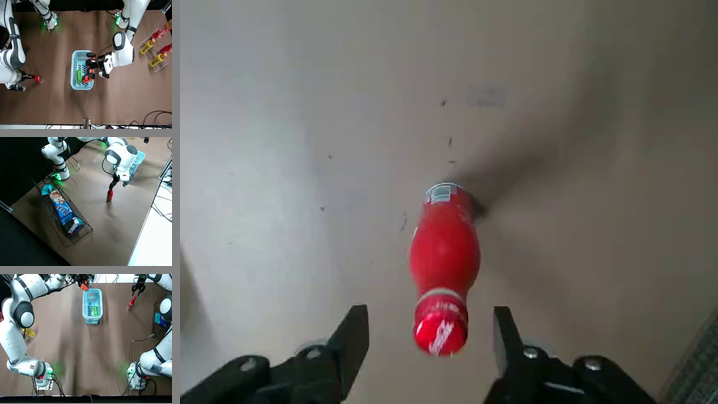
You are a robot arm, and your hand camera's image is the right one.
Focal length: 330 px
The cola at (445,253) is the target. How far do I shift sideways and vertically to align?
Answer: Right 0.2 inches and up 0.8 inches
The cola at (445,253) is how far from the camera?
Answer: About 7.6 inches
